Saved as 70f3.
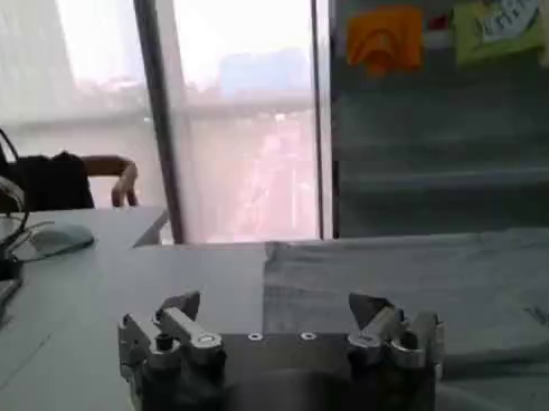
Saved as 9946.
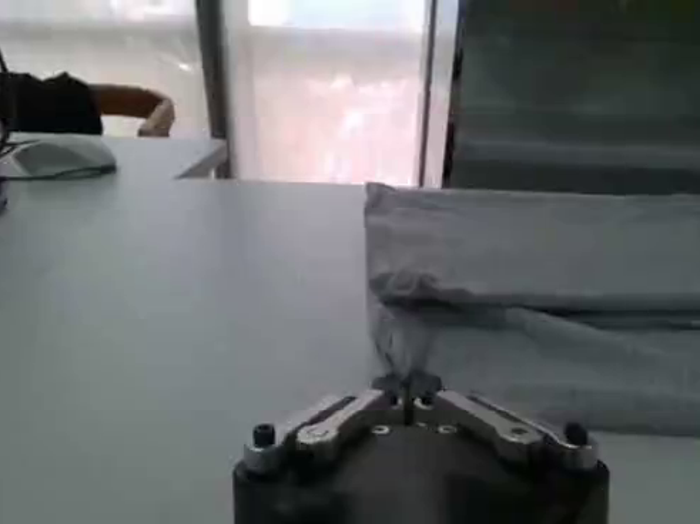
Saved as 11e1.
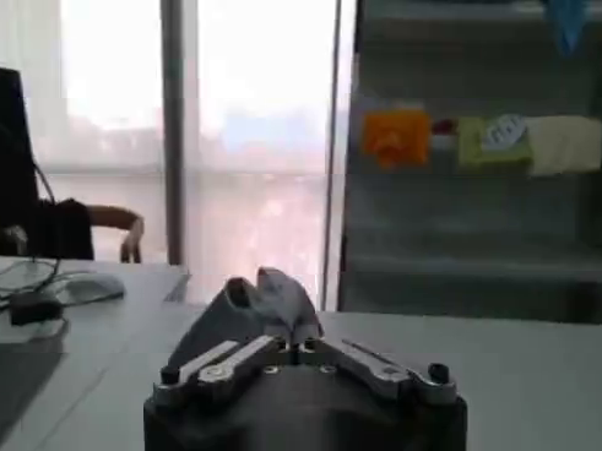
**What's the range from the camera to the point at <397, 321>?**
670 millimetres from the camera.

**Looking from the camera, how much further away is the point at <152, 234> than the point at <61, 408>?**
That's about 1450 millimetres.

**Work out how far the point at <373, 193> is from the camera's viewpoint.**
It's 1552 millimetres away.

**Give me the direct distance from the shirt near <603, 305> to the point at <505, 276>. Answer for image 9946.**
That's roughly 69 millimetres.

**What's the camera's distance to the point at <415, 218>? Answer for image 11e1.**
1573 millimetres from the camera.

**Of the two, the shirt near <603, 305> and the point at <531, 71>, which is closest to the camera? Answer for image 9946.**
The shirt near <603, 305> is closer to the camera.

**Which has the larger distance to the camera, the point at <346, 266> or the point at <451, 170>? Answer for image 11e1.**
The point at <451, 170>, I'd say.

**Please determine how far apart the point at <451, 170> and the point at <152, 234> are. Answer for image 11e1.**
It comes to 1314 millimetres.

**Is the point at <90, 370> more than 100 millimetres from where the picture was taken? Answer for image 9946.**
yes

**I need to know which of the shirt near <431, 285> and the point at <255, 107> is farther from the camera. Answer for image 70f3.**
The point at <255, 107> sits farther back.

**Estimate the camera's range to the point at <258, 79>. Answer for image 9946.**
I'd estimate 1562 millimetres.

